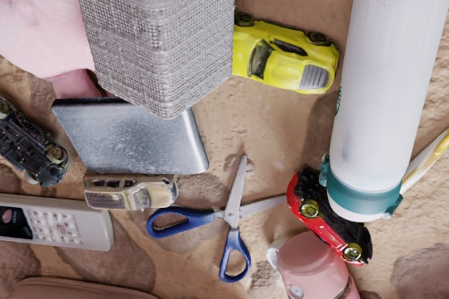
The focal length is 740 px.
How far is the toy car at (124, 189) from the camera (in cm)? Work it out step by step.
Edges: (84, 191), (178, 193)
Actual size parallel to the image plane: about 9.0 cm
Apparent size = sqrt((178 - 84)^2 + (193 - 191)^2) = 94 px
Distance = focal length * actual size / apparent size = 740 * 9.0 / 94 = 70.9 cm
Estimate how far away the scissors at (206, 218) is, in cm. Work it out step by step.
Edges: (281, 194), (226, 282)
Actual size parallel to the image plane: about 10.2 cm
Apparent size = sqrt((281 - 226)^2 + (282 - 194)^2) = 104 px
Distance = focal length * actual size / apparent size = 740 * 10.2 / 104 = 72.6 cm
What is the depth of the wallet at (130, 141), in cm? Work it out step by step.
Edges: (65, 133), (201, 136)
Actual size parallel to the image plane: about 11.9 cm
Apparent size = sqrt((201 - 65)^2 + (136 - 133)^2) = 136 px
Distance = focal length * actual size / apparent size = 740 * 11.9 / 136 = 64.8 cm
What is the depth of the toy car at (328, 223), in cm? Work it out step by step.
Edges: (292, 176), (366, 263)
Actual size parallel to the image plane: about 10.3 cm
Apparent size = sqrt((366 - 292)^2 + (263 - 176)^2) = 114 px
Distance = focal length * actual size / apparent size = 740 * 10.3 / 114 = 66.9 cm
